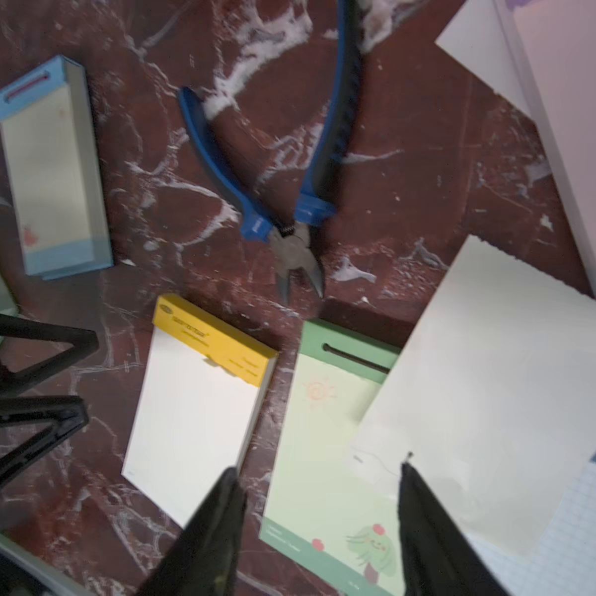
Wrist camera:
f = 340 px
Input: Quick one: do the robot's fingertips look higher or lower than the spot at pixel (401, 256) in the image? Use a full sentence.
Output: In the image, the robot's fingertips appear lower than the spot at pixel (401, 256).
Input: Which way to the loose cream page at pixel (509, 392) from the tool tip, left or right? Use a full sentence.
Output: To bring the tool in line with the loose cream page at pixel (509, 392), nudge it right.
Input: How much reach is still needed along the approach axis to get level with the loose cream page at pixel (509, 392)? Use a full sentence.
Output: For the fingertips to be even with the loose cream page at pixel (509, 392), the arm must advance 6.0 cm.
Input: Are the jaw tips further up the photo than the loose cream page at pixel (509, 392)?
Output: No.
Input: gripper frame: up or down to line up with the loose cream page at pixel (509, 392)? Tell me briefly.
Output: Shift down.
